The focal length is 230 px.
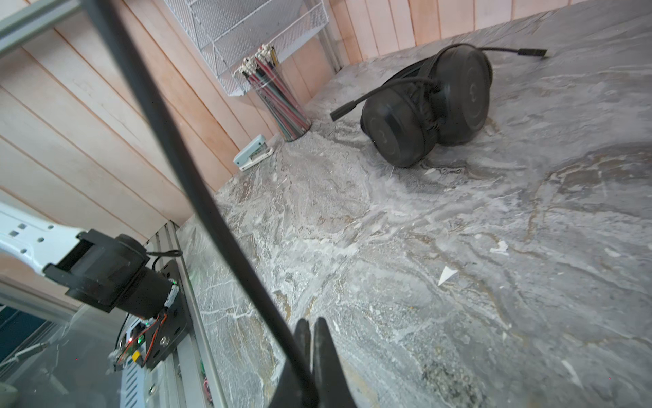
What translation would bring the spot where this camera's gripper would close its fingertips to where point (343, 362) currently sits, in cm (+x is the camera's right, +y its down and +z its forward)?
(3.1, 8.3, 10.5)

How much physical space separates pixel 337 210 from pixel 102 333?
0.50 m

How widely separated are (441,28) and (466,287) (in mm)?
597

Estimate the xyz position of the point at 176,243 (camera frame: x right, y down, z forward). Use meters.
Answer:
(-0.311, 0.095, 0.531)

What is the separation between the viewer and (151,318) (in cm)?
35.5

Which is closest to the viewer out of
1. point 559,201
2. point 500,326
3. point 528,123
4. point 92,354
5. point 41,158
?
point 500,326

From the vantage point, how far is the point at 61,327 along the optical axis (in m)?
0.54

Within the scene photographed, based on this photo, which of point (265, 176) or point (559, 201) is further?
point (265, 176)

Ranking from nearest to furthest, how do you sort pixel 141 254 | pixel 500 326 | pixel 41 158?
pixel 500 326
pixel 141 254
pixel 41 158

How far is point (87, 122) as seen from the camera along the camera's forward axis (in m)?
0.51

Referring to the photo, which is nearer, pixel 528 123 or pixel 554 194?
pixel 554 194

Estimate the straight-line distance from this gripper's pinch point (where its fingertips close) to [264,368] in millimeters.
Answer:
183

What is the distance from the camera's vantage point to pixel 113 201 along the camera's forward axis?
575 mm

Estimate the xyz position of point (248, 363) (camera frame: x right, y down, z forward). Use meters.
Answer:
(-0.066, 0.165, 0.245)

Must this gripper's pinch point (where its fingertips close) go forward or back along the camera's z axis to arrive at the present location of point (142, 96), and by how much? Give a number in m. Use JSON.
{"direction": "back", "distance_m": 0.051}

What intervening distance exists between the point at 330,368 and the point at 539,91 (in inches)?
15.37

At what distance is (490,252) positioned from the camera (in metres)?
0.20

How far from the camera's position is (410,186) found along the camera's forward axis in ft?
0.94

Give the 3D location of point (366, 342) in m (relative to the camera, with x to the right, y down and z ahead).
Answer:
(0.050, 0.118, 0.200)

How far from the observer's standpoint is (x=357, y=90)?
577 mm

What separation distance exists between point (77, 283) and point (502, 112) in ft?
1.83

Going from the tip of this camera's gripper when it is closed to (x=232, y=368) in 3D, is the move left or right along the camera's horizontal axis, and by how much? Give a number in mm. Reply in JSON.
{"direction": "left", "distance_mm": 84}

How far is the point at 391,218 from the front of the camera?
0.27 metres

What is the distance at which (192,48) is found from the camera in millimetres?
591

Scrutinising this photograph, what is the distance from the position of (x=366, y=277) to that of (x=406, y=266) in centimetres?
4.2

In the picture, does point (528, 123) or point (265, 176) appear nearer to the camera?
point (528, 123)

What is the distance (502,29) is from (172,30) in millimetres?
709
